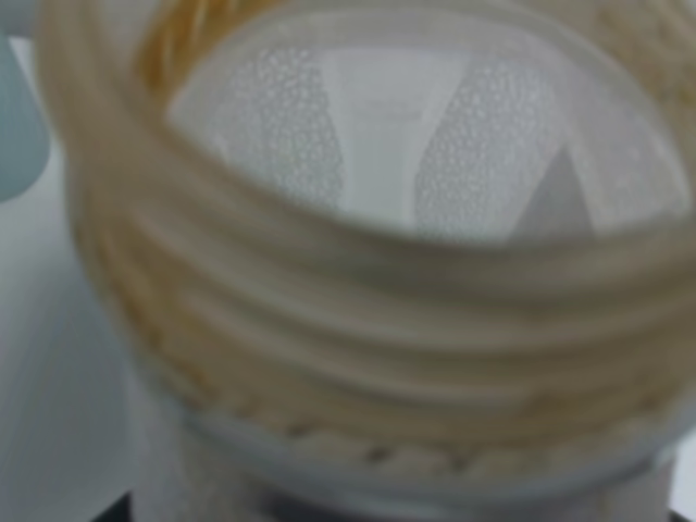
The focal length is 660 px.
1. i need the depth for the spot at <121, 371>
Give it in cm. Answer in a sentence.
The distance from the camera to the spot at <121, 371> is 29.7 centimetres.
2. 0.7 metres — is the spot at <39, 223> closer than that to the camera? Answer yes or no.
yes
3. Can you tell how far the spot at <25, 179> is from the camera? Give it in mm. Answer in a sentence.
Looking through the camera, the spot at <25, 179> is about 336 millimetres away.
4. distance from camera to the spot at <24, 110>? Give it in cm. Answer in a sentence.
From where the picture was taken, the spot at <24, 110> is about 31.6 centimetres away.
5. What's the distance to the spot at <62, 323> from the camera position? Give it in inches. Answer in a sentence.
Measured from the camera, the spot at <62, 323> is 12.0 inches away.
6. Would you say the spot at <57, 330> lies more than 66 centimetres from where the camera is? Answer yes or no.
no
